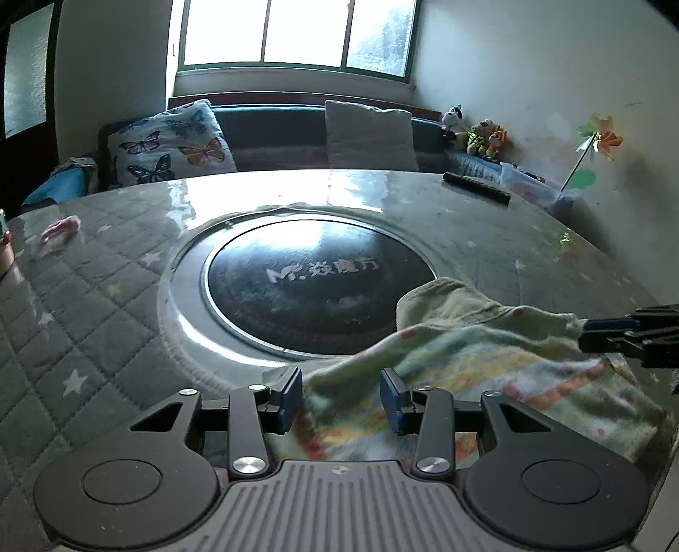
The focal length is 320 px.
Distance, the round inset cooker plate located at x=306, y=285 to the small patterned garment located at x=488, y=365?
0.172 m
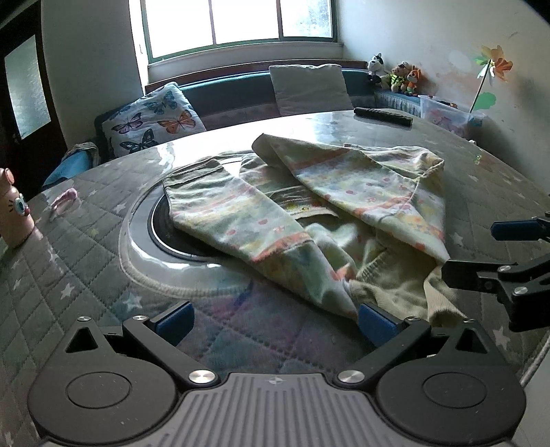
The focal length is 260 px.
Distance, the crumpled pastel-patterned garment located at x=309, y=206 to the desk located at x=85, y=261?
0.287 m
